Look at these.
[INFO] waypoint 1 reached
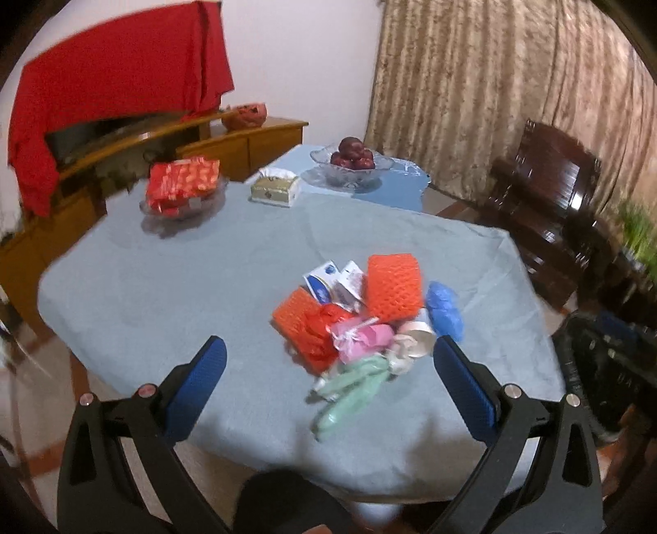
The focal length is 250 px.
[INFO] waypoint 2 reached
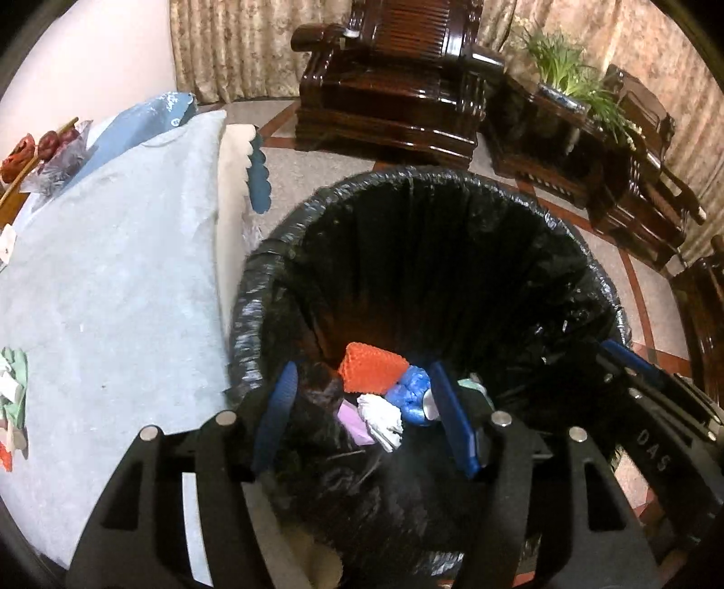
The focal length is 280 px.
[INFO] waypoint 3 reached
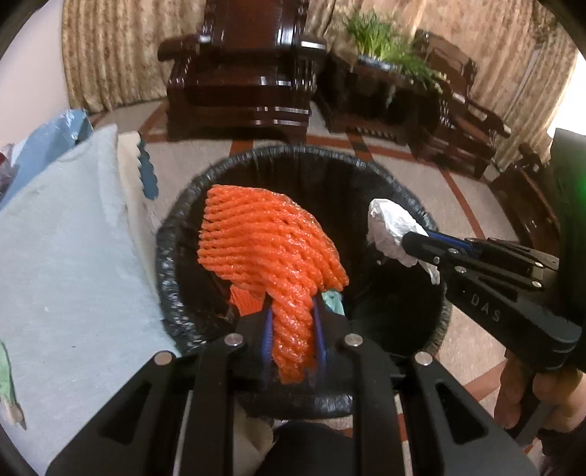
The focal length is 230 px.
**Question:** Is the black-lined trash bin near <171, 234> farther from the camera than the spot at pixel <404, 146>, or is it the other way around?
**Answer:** the spot at pixel <404, 146>

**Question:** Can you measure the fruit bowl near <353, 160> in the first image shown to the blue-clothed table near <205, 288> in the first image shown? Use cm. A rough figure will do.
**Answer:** approximately 57 centimetres

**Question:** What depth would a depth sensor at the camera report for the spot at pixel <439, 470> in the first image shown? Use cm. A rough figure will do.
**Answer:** approximately 21 centimetres

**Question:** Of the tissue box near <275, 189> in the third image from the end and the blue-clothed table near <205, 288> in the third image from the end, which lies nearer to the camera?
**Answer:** the blue-clothed table

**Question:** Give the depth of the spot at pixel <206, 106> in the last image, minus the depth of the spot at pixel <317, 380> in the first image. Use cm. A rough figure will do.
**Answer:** 69 centimetres

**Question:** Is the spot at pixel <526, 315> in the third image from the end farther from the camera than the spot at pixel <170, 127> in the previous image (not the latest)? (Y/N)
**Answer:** N

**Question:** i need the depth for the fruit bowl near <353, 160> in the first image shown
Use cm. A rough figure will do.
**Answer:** approximately 74 centimetres

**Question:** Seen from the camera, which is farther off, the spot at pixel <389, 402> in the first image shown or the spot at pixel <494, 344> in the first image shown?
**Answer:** the spot at pixel <494, 344> in the first image shown

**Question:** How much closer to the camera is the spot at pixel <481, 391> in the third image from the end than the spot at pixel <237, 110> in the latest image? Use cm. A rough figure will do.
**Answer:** 97 centimetres

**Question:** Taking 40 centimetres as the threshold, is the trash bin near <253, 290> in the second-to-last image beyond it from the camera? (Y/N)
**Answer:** N

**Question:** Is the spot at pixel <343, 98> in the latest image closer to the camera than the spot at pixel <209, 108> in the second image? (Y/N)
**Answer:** Y

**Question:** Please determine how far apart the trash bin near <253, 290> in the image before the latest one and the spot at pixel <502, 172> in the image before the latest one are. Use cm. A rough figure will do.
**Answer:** approximately 147 centimetres

